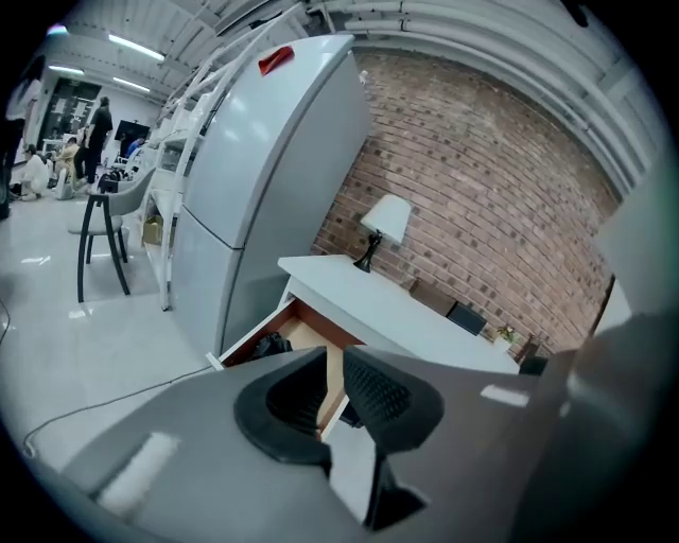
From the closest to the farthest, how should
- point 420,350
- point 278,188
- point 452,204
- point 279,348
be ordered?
point 420,350 < point 279,348 < point 278,188 < point 452,204

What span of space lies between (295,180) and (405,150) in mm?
708

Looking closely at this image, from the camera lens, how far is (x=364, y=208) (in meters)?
0.89

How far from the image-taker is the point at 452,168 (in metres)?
0.69

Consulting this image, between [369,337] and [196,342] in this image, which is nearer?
[369,337]

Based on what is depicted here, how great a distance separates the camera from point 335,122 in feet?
1.63

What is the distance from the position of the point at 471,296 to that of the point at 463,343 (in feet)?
1.23

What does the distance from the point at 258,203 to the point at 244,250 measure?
0.17 m

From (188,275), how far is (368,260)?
0.86 metres

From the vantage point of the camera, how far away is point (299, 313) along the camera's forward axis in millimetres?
544

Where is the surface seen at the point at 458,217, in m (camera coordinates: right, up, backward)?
(0.648, 0.273, -0.714)

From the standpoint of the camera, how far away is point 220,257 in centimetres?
46.6

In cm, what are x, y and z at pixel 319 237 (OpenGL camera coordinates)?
(-11.2, 20.3, -100.1)

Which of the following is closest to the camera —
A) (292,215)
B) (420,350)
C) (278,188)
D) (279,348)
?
(420,350)

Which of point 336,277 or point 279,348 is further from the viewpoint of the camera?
point 336,277

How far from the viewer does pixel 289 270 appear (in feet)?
1.24

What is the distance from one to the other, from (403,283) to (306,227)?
0.61 meters

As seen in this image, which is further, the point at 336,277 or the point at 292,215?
the point at 292,215

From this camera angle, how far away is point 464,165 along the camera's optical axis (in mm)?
663

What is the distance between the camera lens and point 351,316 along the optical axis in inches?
15.27

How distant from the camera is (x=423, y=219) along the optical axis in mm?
782

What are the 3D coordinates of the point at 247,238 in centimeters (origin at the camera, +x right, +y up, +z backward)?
(-29.6, 10.2, -48.3)

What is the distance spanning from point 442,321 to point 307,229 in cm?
78.2
